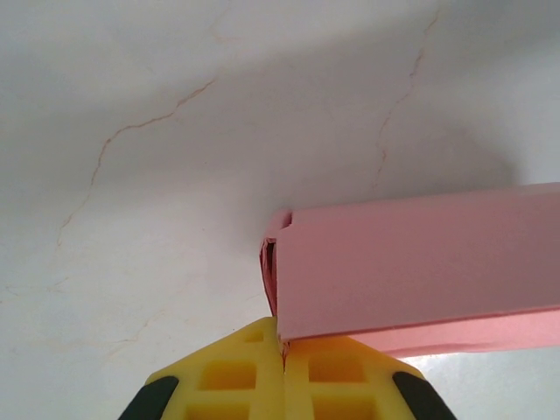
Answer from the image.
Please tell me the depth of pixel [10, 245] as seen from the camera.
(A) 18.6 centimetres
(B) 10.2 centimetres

A

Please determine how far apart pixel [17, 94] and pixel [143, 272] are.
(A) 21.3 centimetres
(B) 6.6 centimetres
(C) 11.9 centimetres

C

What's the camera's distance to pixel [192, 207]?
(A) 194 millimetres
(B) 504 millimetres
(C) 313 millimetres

A

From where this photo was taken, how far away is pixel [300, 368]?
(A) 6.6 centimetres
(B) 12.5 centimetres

A

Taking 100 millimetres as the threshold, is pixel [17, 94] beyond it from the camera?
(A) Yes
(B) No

A

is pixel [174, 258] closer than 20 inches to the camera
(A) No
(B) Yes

B

